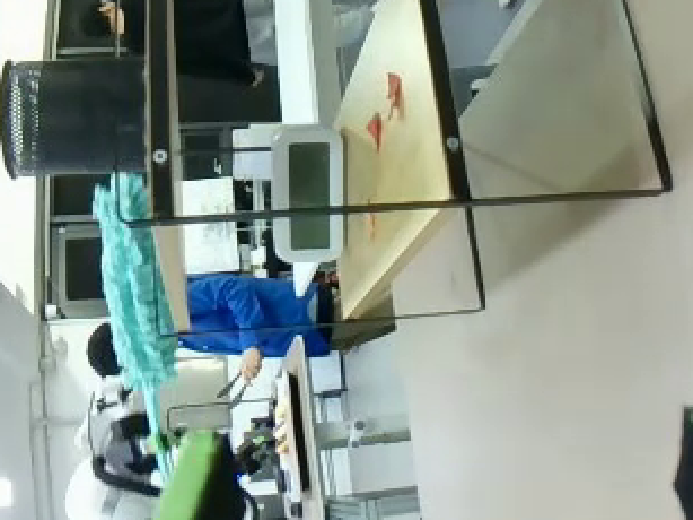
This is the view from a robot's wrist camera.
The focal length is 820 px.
<question>Depth estimate for the spot at pixel (34,111), please. Report lengths in mm. Digits only.</question>
<answer>534</answer>
<question>Next: the spot at pixel (308,466) or the spot at pixel (102,114), which is closer to the camera?</question>
<answer>spot at pixel (102,114)</answer>
<question>am i right that the spot at pixel (673,446) is further from camera than the spot at pixel (292,150)
Return a boolean.</question>
<answer>false</answer>
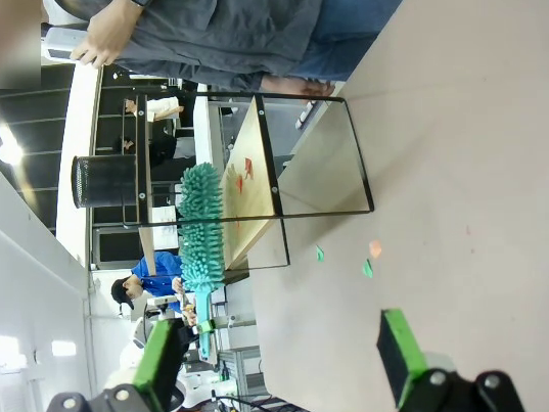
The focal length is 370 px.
<question>Depth estimate for the spot at pixel (527,244), please. Report lengths in mm. Digits only.</question>
<answer>288</answer>
<question>Next: the spot at pixel (256,122) or the spot at pixel (7,328), which is closer to the camera?</question>
<answer>spot at pixel (256,122)</answer>
<question>am i right that the spot at pixel (357,194) is further from camera than the spot at pixel (442,388)
Return a boolean.</question>
<answer>true</answer>
